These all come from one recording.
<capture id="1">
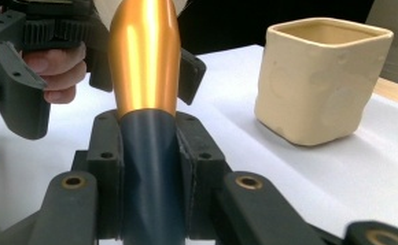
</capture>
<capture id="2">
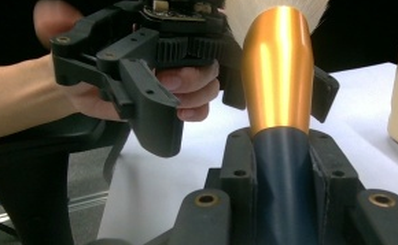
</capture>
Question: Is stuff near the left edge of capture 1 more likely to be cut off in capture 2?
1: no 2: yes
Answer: 1

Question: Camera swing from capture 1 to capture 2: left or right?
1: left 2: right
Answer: 1

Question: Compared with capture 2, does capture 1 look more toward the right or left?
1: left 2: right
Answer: 2

